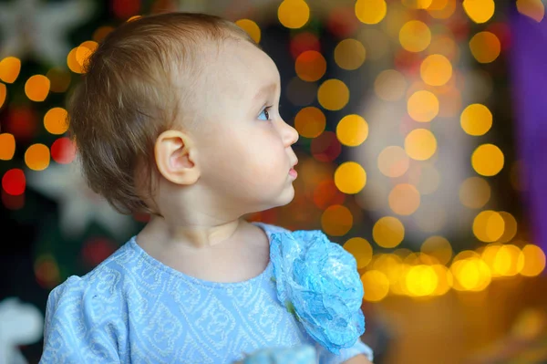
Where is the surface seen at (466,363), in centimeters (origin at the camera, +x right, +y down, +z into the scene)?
(62, 58, 216)

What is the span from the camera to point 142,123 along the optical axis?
949mm

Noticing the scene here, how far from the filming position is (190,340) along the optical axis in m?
0.92

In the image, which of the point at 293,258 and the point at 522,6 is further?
the point at 522,6

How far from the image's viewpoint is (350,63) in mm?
2982

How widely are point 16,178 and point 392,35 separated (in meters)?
1.74

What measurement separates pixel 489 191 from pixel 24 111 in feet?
6.85

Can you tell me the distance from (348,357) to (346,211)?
2.02 metres

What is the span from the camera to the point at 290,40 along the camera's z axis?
296 cm

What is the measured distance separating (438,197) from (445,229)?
15 centimetres

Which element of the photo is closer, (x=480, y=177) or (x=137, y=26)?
(x=137, y=26)

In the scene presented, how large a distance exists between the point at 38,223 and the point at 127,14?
978 mm

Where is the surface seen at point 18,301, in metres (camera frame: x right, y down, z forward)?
(-0.93, 0.44, 2.45)

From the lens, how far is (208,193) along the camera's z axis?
973 millimetres

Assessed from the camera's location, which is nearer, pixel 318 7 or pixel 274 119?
pixel 274 119

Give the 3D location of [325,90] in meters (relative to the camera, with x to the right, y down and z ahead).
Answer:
(0.23, -0.40, 2.97)

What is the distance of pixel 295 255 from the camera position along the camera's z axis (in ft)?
3.26

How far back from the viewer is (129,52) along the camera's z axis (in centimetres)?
96

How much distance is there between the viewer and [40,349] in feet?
7.61

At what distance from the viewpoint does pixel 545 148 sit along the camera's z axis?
271 centimetres

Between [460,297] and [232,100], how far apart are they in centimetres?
204
